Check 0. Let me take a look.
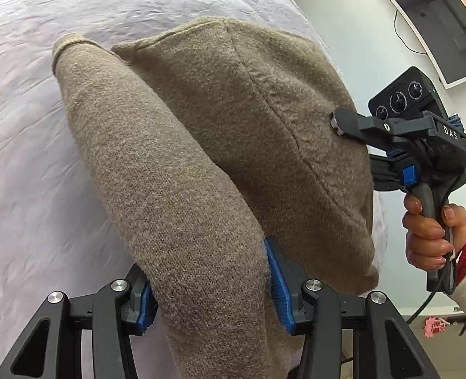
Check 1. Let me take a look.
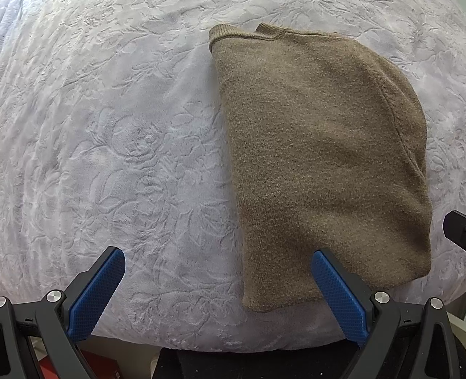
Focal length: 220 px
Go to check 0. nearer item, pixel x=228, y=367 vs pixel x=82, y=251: pixel x=228, y=367
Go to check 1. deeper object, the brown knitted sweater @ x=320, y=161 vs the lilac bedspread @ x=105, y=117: the lilac bedspread
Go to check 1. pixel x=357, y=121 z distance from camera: 26.0 centimeters
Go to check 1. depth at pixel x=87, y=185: 30.4 centimeters
